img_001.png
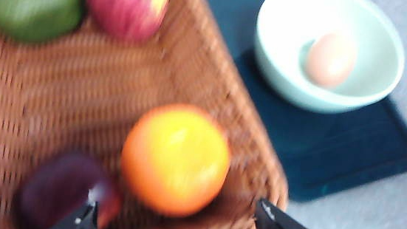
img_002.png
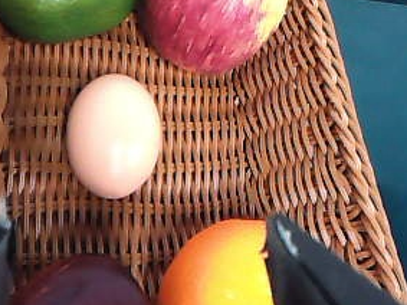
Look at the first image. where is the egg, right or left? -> Right
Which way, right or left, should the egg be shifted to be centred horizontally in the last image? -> Right
